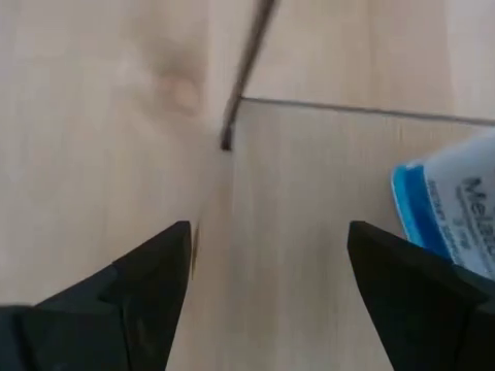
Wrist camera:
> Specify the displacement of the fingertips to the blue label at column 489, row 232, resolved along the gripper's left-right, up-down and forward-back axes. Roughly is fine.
5 cm to the right, 2 cm up, 2 cm back
